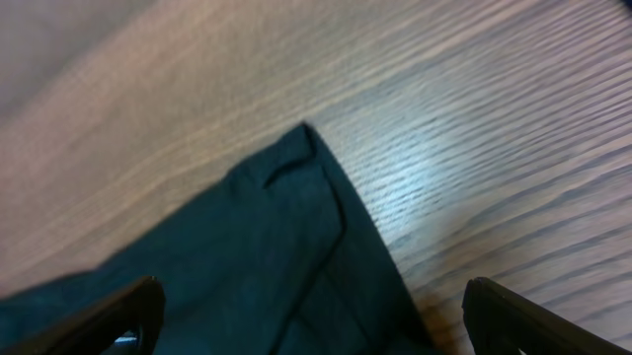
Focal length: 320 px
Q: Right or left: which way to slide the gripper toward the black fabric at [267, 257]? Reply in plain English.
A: To reach the black fabric at [267, 257], the hand has to go left.
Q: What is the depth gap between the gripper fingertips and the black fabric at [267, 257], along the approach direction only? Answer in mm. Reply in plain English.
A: For the fingertips to be even with the black fabric at [267, 257], the arm must advance 91 mm.
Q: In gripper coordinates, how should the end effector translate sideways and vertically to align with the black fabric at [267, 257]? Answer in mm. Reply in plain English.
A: The alignment correction needed for the black fabric at [267, 257] in the gripper frame is 30 mm to the left and 60 mm down.
